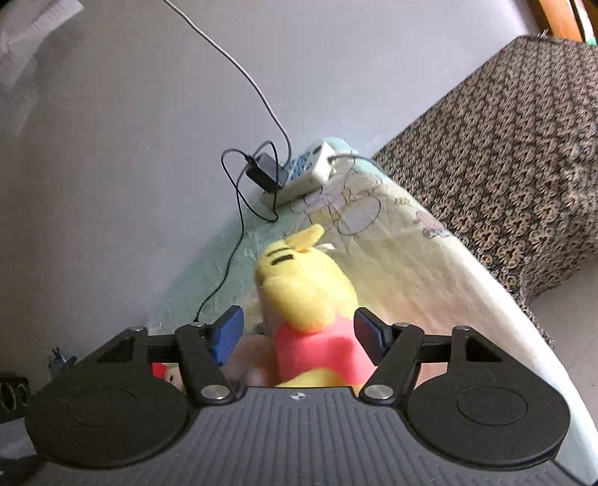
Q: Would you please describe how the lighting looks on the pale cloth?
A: The pale cloth is brightly lit and looks somewhat washed out in places.
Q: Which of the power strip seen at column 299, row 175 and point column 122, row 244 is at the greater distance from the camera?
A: My answer is point column 122, row 244.
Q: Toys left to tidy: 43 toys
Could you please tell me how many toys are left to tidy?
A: There are 43 toys left to tidy.
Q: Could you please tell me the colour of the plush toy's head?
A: Yellow
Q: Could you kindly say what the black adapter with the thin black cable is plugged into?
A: The black adapter is plugged into the white power strip.
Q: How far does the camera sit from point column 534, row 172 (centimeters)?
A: It's roughly 30.4 centimetres from the lens.
